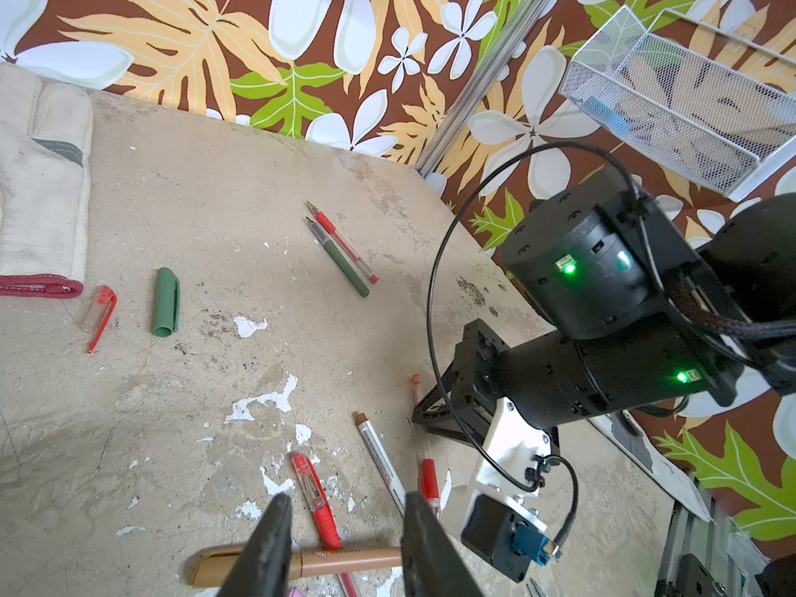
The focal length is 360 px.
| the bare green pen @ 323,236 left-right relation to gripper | left |
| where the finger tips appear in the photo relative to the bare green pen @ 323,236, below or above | below |
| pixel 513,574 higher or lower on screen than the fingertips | lower |
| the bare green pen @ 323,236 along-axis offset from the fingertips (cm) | 37 |
